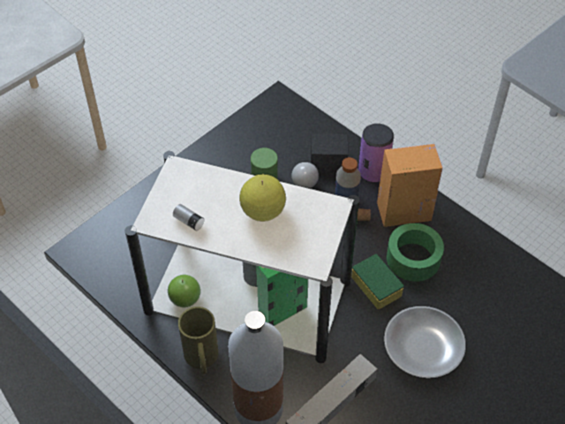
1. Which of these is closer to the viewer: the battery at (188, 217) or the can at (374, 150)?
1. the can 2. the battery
2
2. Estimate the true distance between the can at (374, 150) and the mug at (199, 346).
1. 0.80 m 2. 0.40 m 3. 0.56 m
3
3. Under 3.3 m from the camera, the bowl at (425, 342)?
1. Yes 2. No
1
